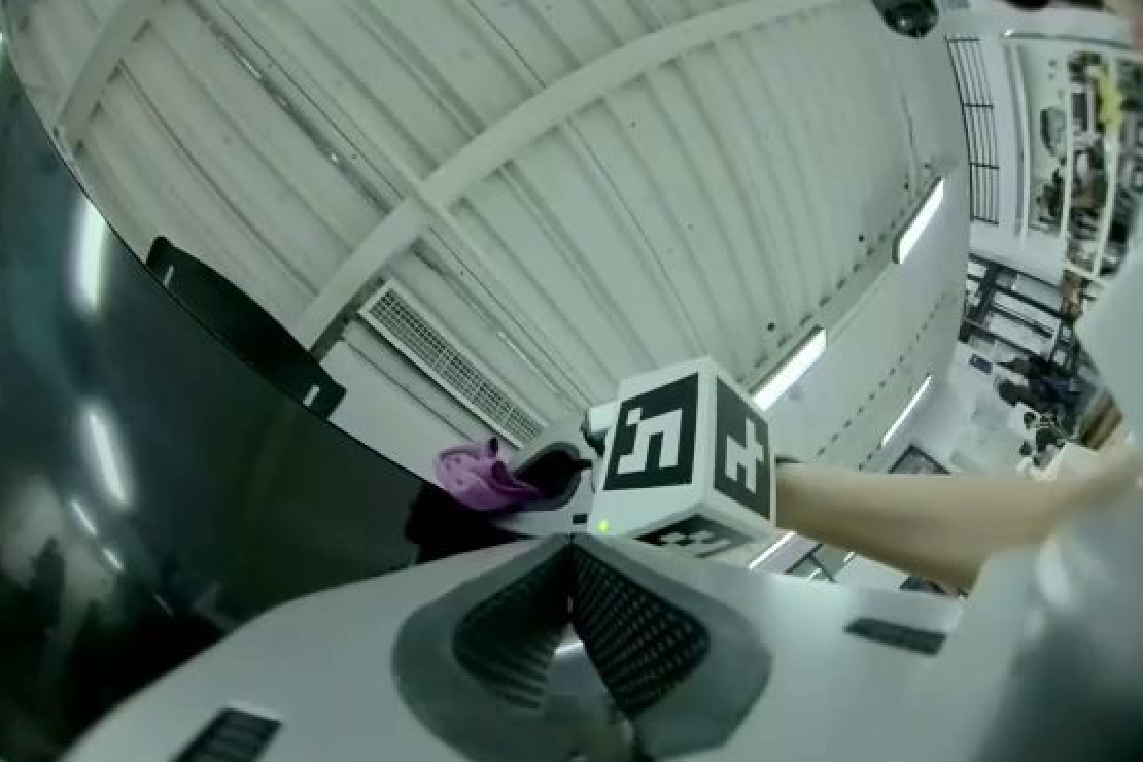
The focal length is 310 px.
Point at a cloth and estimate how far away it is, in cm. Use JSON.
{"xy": [485, 476], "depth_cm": 21.0}
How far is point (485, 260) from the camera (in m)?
1.040
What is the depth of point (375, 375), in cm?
99.9
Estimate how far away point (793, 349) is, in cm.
146.9
